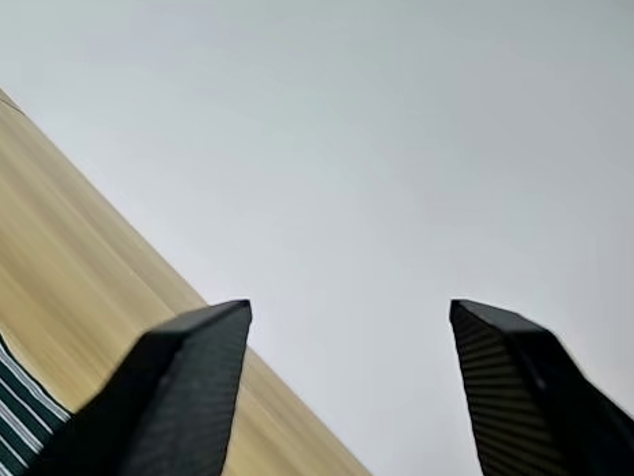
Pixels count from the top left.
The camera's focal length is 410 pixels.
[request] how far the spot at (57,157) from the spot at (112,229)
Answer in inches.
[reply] About 6.5 in
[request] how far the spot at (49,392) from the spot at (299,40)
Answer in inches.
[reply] About 22.6 in
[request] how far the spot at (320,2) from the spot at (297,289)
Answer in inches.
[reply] About 17.0 in
